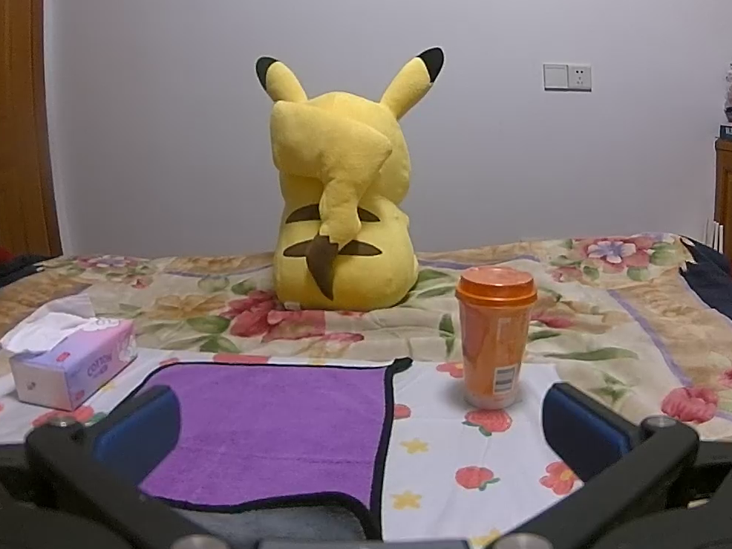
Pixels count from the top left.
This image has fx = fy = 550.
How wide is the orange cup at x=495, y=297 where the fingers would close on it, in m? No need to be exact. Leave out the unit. 0.07
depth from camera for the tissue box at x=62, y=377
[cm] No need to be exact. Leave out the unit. 53
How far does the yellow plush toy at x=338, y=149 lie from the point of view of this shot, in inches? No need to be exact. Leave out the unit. 33
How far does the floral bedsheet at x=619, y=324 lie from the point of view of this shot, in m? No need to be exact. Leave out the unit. 0.78
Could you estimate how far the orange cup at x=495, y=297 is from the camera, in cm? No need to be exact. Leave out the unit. 51
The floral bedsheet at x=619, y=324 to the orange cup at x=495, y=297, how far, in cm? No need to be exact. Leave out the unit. 38
